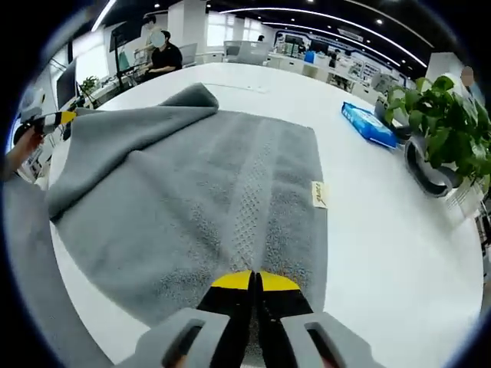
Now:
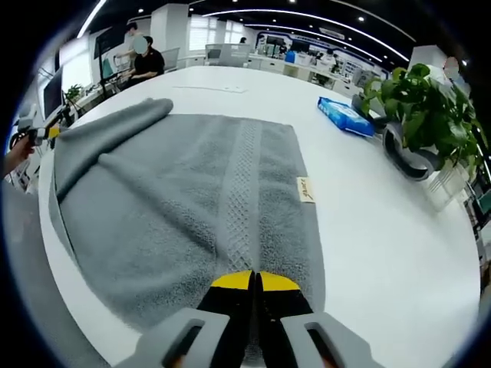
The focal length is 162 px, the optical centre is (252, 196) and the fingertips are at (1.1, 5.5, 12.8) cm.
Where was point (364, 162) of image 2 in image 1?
[383, 172]
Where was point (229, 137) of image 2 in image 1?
[248, 135]
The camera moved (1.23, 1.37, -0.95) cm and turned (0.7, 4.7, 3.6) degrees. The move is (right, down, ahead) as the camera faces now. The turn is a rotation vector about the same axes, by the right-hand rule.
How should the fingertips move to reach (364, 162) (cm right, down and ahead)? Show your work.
Match in image 1: (383, 172)
Lens distortion: too large to triangulate
Estimated depth ≈ 24.5 cm
Right of the camera ≈ 20.7 cm
Down from the camera ≈ -6.4 cm
From the fingertips = (right, down, depth) − fingertips = (20.7, -6.4, 24.5) − (1.1, 5.5, 12.8) = (19.6, -11.9, 11.7) cm
Between the fingers? no
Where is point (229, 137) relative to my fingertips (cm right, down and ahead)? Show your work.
Match in image 1: (248, 135)
Lens distortion: small
Corrected for the turn = (248, 135) rotated by (-0.7, -4.7, -3.6) degrees = (231, 138)
Shift in x = 231 − 229 = 2 px, too small to triangulate
Estimated depth ≈ 22.0 cm
Right of the camera ≈ -3.3 cm
Down from the camera ≈ -8.5 cm
From the fingertips = (right, down, depth) − fingertips = (-3.3, -8.5, 22.0) − (1.1, 5.5, 12.8) = (-4.4, -14.0, 9.2) cm
Between the fingers? no
